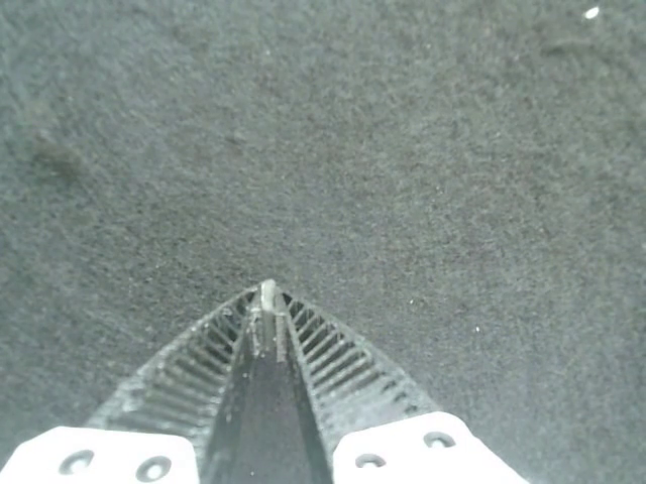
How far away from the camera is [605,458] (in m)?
0.129

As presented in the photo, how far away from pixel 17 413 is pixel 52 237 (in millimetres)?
49

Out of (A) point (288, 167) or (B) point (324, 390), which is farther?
(A) point (288, 167)

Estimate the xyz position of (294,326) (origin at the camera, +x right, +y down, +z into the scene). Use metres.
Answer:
(-0.005, 0.022, 0.109)

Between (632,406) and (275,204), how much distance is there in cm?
11.5

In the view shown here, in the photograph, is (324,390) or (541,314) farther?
(541,314)

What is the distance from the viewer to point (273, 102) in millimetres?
120

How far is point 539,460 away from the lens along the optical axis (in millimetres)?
128

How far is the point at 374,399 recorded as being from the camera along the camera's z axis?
88 mm

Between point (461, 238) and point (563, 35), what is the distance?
60 mm

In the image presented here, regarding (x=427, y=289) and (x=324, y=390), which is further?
(x=427, y=289)

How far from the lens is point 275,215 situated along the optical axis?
0.121 meters

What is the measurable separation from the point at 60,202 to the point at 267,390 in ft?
0.242

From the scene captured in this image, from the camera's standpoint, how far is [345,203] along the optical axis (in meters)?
0.122

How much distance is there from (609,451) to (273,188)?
0.120m

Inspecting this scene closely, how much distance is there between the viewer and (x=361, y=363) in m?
0.097

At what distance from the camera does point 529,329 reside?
0.415 ft

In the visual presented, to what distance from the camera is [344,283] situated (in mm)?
122

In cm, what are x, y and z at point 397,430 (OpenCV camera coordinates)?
(1.4, 3.3, 7.9)

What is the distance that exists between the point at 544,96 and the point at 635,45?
0.095ft

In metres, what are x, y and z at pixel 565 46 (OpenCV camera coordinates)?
(0.067, -0.050, 0.122)
